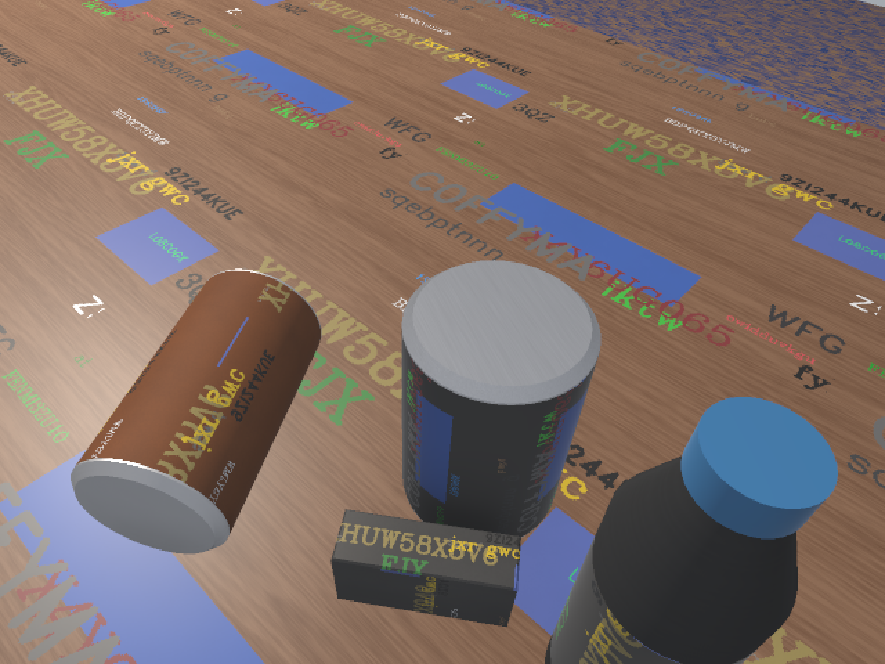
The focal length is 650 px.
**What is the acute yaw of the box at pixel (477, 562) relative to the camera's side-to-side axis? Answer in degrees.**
8

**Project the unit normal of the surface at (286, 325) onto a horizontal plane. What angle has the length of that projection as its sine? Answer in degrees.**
50

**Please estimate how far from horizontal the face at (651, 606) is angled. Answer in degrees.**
68

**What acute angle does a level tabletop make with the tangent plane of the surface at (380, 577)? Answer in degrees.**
90

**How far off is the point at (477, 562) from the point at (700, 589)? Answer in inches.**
4

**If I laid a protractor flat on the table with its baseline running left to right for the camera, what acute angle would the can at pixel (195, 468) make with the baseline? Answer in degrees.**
78

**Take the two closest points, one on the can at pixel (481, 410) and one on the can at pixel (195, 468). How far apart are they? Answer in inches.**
2

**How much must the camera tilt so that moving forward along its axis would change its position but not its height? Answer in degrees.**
45

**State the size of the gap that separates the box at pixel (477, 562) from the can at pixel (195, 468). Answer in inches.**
2

